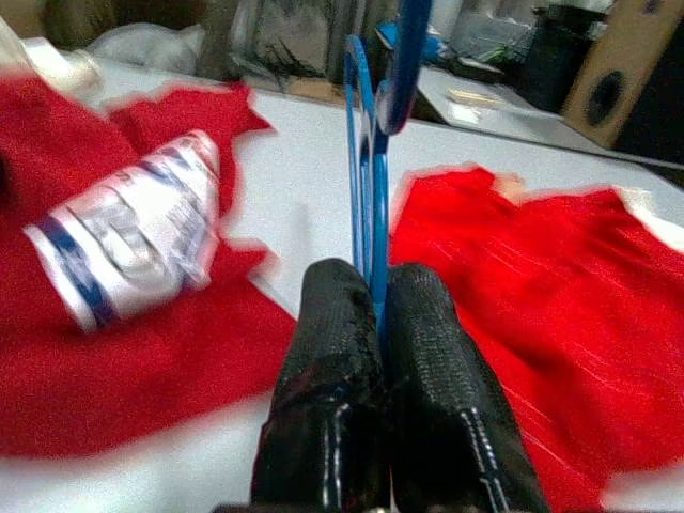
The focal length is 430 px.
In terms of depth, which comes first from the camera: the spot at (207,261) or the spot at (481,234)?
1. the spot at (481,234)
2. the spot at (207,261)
2
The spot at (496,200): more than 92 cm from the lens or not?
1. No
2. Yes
1
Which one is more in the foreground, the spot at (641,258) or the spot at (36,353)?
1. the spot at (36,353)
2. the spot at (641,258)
1
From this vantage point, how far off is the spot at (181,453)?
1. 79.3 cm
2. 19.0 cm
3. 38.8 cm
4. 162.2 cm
2
